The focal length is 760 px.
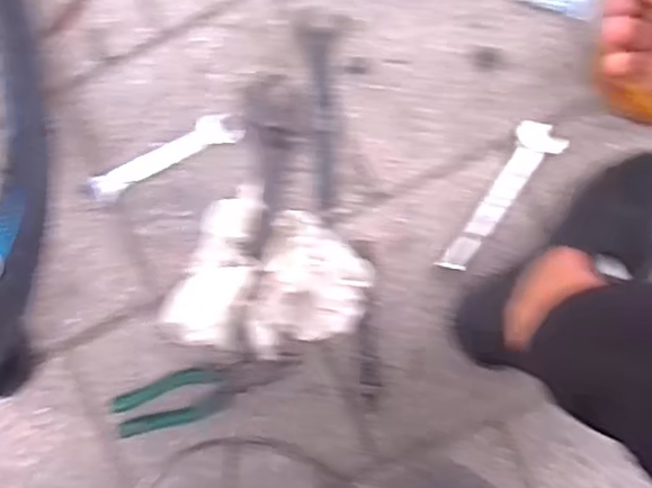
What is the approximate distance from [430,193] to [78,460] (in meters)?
0.47

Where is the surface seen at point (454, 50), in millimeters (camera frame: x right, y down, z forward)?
(124, -198, 785)

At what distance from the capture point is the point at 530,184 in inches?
32.13

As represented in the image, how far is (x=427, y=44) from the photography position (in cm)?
77.7

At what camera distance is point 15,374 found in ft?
2.61

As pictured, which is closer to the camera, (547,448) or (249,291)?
(249,291)

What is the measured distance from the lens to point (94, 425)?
2.650ft

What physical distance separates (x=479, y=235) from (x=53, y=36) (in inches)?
18.91

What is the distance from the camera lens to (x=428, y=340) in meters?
0.84

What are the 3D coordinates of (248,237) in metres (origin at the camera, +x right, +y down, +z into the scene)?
(-0.083, -0.007, 0.782)

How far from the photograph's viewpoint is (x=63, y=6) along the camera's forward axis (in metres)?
0.73

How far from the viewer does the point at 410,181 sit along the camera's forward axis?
802 millimetres

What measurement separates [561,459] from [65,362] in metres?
0.52

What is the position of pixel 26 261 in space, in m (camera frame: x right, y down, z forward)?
(-0.255, 0.016, 0.613)

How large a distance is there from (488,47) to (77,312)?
0.51m

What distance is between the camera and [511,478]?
85.7 centimetres

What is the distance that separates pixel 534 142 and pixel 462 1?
0.523ft

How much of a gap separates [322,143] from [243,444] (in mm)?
322

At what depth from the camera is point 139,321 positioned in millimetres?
807
